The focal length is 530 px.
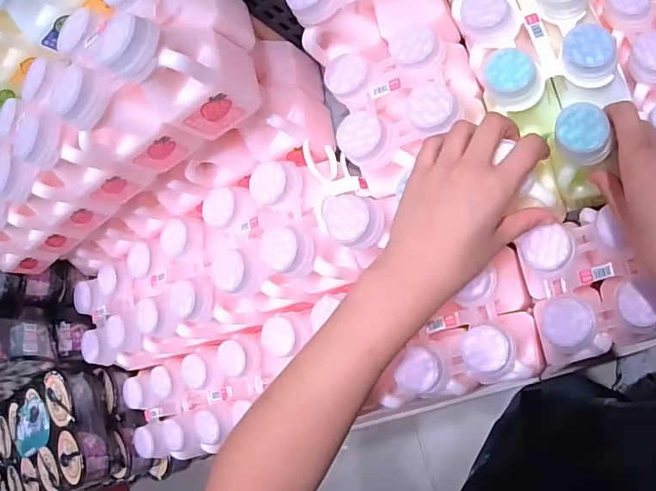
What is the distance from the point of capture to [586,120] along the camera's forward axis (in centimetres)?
31.3

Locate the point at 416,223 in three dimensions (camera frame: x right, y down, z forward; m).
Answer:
(0.056, -0.014, 0.333)

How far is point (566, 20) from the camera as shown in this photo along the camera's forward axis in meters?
0.352

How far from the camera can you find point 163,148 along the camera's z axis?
402mm

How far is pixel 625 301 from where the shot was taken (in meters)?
0.328

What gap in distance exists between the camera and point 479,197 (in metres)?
0.320

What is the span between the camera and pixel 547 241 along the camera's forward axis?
362 millimetres

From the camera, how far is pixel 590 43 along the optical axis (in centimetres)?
31.9

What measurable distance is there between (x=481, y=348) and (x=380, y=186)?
0.166m

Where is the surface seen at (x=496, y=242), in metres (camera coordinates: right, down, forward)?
(0.111, -0.003, 0.337)

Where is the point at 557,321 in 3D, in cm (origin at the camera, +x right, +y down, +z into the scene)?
(16.5, 5.4, 35.2)

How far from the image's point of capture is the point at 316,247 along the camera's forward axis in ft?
1.444

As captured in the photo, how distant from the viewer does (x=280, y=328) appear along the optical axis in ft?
1.566
